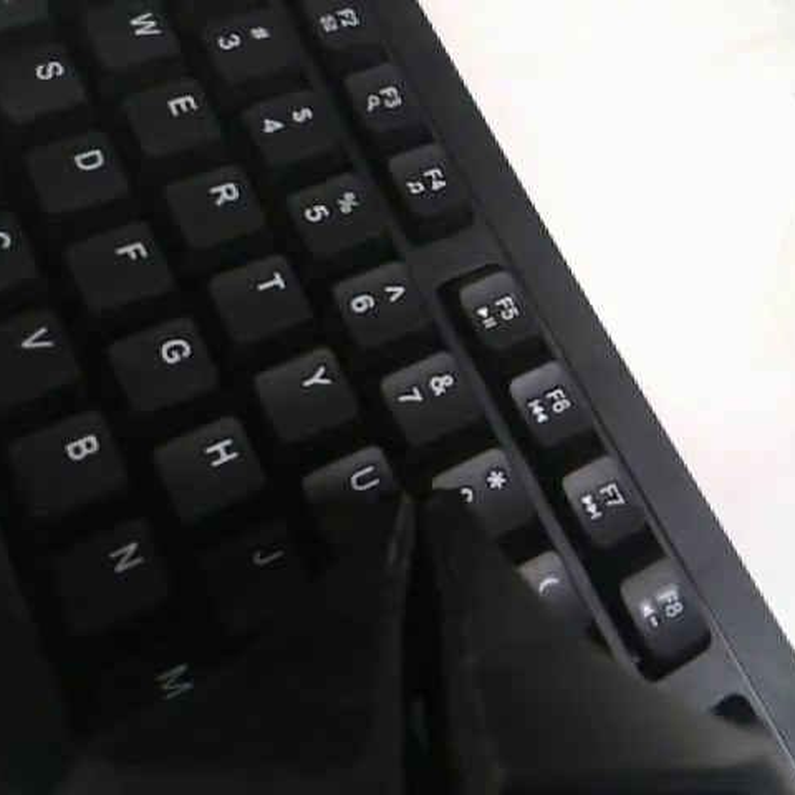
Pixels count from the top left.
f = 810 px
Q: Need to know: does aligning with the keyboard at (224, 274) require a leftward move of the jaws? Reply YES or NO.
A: YES
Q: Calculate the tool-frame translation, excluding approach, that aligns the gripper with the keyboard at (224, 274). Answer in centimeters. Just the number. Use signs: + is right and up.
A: -3.2, 3.9
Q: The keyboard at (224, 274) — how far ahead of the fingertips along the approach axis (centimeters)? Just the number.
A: 3.7
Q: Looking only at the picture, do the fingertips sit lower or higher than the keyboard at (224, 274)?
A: lower
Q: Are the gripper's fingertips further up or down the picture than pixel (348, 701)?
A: up
